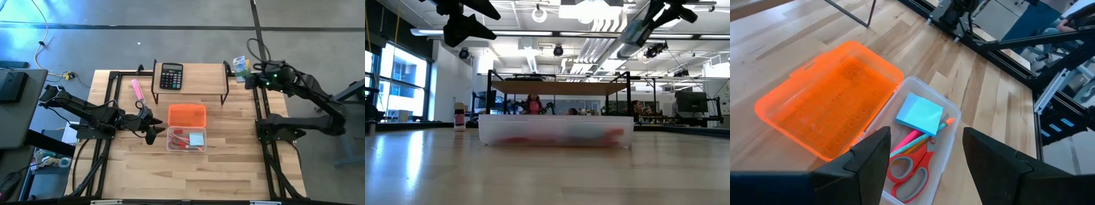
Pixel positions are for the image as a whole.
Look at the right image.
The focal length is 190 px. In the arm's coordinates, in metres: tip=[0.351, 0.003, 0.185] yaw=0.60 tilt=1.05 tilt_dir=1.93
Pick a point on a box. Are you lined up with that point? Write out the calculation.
Box: pixel (926, 142)
Where the gripper would land if lowered straight down: (866, 198)
Error right in the image ≈ 0.086 m
Error up in the image ≈ 0.092 m
Image right, in the arm's axes = (cos(yaw), sin(yaw)) = (cos(0.60), sin(0.60)) = (0.825, 0.565)
Image up, in the arm's axes = (-sin(yaw), cos(yaw)) = (-0.565, 0.825)
Move = error right × image right + error up × image up = 0.086 × (0.825, 0.565) + 0.092 × (-0.565, 0.825) = (0.019, 0.124) m
Target = tip + move = (0.351, 0.003) + (0.019, 0.124) = (0.370, 0.127) m
Distance to move = √(0.019² + 0.124²) = 0.125 m
Lined up (within 0.02 m)? 0.125 ≥ 0.02, so no
